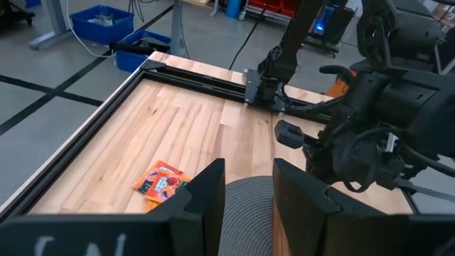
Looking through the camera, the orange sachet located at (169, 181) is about 43 cm away.
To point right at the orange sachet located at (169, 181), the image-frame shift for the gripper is down.
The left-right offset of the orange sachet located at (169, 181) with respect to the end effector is 12 cm left.
